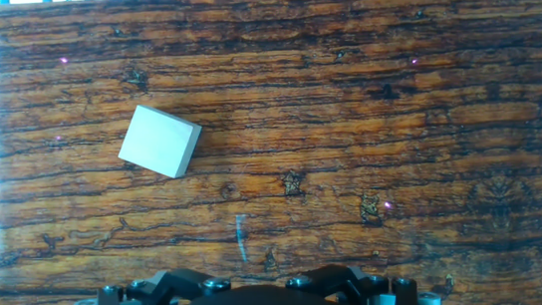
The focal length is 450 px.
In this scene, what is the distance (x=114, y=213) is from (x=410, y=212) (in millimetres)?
280

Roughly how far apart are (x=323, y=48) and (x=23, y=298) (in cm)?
36.5

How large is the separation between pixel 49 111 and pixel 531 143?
0.46 metres

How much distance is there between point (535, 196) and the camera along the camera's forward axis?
43.3 cm

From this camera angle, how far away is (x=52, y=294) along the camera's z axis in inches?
16.61

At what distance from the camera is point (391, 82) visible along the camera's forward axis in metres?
0.43

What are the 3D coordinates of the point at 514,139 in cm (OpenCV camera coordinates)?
(23.1, -1.3, 43.1)

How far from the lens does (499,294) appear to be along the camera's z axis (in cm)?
43.4

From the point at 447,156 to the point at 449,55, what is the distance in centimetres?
9.6

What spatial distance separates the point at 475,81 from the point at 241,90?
222mm

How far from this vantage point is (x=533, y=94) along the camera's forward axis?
1.414 ft

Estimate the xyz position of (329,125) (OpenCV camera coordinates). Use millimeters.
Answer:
(55, -26, 426)

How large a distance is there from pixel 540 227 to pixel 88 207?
1.404ft

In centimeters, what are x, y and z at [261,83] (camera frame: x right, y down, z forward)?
(-0.9, -6.6, 42.4)

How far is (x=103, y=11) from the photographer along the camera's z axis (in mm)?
420

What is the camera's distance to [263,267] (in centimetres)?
42.7

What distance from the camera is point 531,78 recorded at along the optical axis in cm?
43.1

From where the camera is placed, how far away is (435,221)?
0.43m
